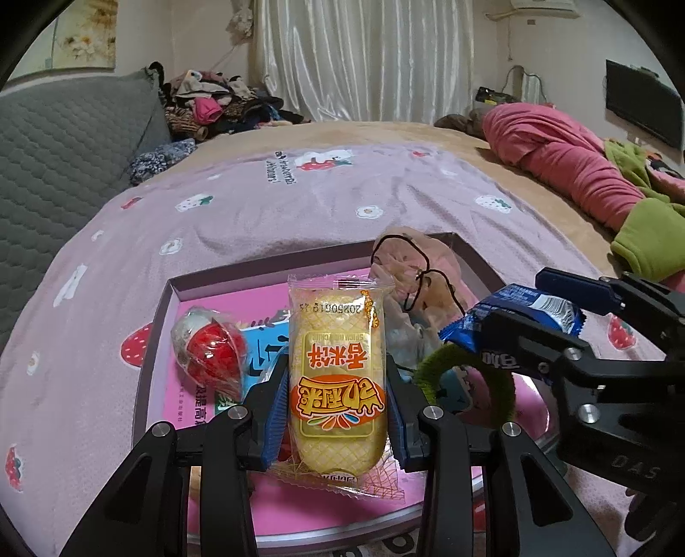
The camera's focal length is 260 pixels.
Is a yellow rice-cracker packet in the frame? yes
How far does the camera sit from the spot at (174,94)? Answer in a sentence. The depth is 1.045 m.
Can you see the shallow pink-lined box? yes
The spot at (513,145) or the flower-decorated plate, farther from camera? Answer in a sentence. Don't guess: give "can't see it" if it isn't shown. can't see it
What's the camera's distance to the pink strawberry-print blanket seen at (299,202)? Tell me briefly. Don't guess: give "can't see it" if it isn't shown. Roughly 0.369 m.
